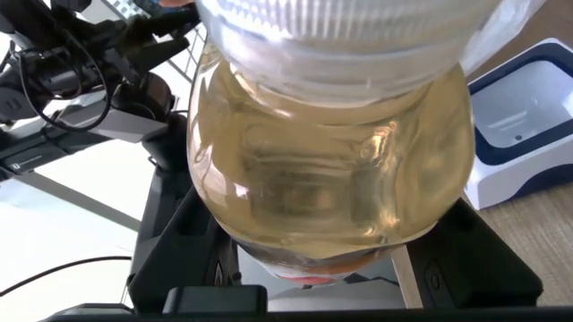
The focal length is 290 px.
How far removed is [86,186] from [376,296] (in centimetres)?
177.5

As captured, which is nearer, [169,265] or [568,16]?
[169,265]

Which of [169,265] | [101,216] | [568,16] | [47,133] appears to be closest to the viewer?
[169,265]

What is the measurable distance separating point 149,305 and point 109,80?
399mm

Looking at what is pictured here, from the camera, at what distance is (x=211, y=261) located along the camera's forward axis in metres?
0.077

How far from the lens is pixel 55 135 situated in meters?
0.445

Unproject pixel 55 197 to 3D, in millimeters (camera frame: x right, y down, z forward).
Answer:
(-1291, 215, 1619)

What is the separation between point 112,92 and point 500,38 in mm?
464

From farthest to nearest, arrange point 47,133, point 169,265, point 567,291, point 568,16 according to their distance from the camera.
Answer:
1. point 47,133
2. point 568,16
3. point 567,291
4. point 169,265

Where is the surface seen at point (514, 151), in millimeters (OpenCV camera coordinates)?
(166, -5, 210)

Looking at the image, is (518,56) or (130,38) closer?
(518,56)

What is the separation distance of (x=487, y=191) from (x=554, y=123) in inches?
2.53

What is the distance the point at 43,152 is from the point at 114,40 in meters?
0.243

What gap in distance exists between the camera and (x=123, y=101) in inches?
16.23

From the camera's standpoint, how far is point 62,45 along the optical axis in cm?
36.9

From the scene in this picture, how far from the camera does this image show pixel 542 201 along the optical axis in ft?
0.787

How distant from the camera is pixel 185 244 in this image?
0.261 ft

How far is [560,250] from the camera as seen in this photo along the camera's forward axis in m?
0.217

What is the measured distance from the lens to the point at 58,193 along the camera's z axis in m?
1.644

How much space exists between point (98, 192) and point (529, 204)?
6.964ft

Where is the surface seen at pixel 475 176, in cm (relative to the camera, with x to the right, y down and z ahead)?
(14.6, 1.3, 22.1)

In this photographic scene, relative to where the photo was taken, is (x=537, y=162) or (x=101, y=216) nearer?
(x=537, y=162)

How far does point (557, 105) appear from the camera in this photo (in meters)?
0.208
